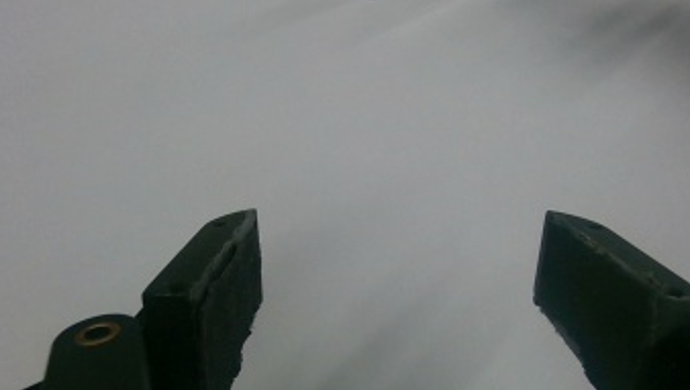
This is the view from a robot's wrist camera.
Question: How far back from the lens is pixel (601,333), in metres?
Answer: It's about 0.077 metres away.

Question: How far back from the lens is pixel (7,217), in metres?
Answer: It's about 0.204 metres away.

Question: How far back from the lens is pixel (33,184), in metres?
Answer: It's about 0.217 metres away.

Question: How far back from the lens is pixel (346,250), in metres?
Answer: It's about 0.209 metres away.

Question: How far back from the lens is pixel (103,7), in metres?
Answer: It's about 0.307 metres away.

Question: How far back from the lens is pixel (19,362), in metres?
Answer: It's about 0.167 metres away.

